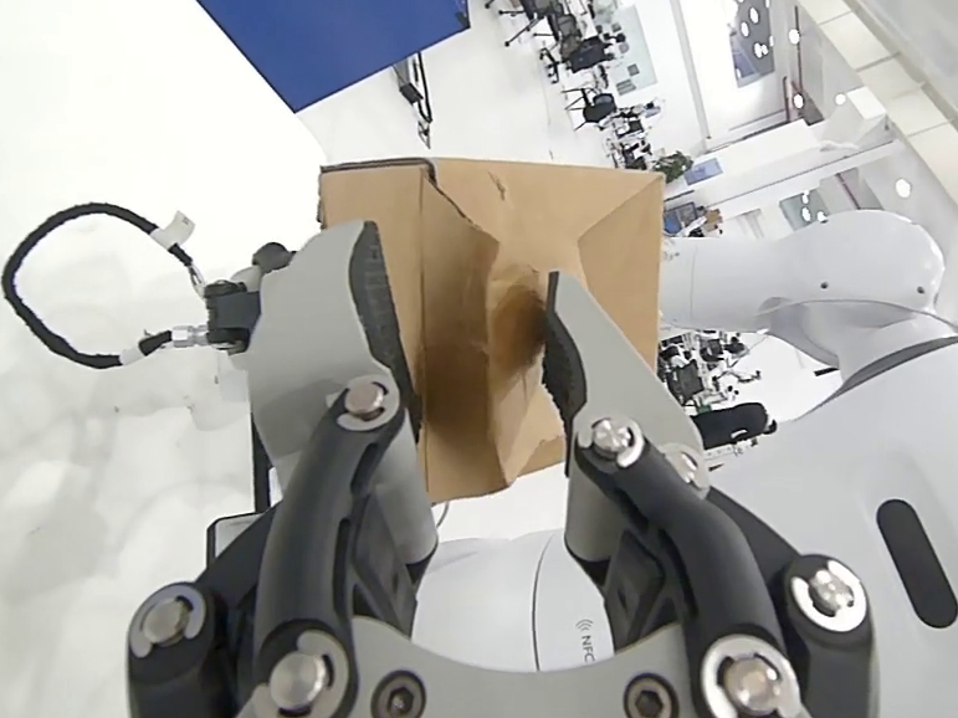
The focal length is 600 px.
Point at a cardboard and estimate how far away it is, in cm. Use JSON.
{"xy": [475, 239], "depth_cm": 13.0}
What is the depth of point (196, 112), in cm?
50.4
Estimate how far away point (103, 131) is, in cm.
40.9
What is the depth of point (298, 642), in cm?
6.2
